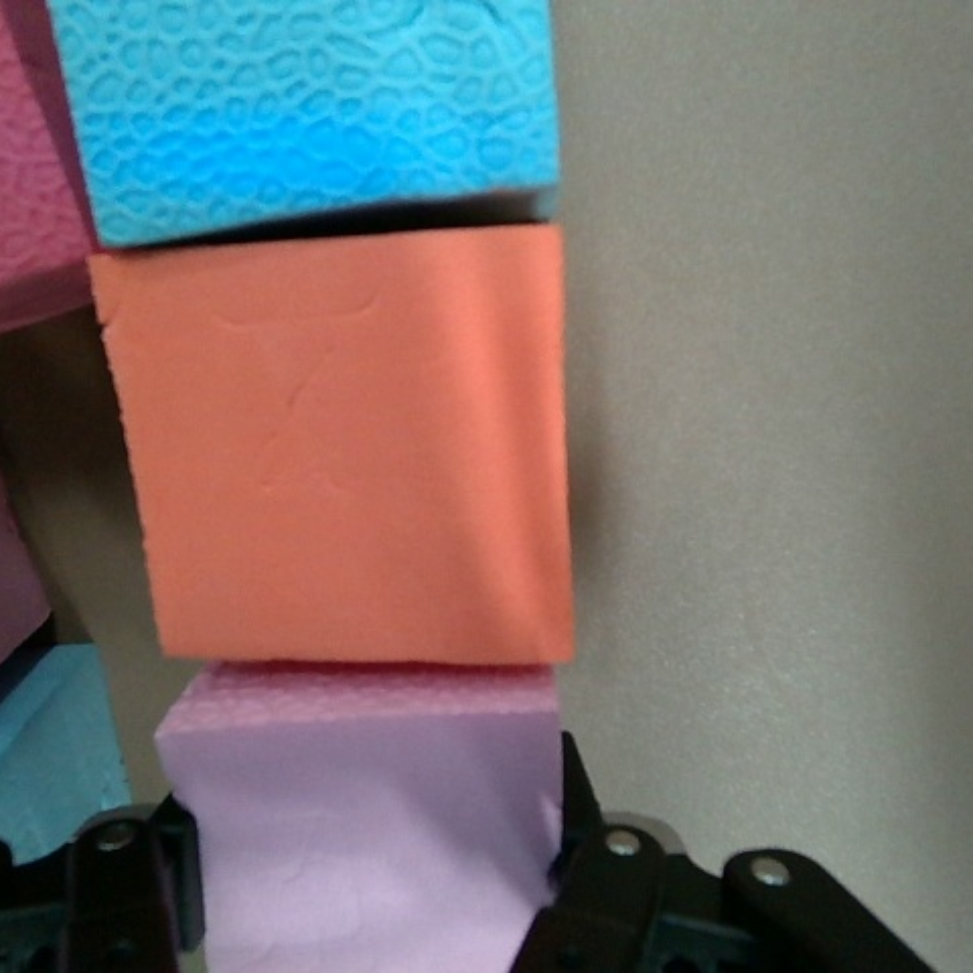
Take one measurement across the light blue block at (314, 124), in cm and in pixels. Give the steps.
Real size: about 5.9 cm
Edge pixels: (73, 124), (556, 124)
Size in the image = 556 - 73 = 483 px
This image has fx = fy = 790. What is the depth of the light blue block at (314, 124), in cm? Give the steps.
Distance = focal length * real size / size in the image = 790 * 5.9 / 483 = 9.7 cm
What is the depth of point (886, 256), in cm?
14.5
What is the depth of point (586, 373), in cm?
15.6
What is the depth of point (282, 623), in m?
0.11
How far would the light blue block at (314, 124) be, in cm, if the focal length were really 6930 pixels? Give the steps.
Distance = focal length * real size / size in the image = 6930 * 5.9 / 483 = 84.7 cm
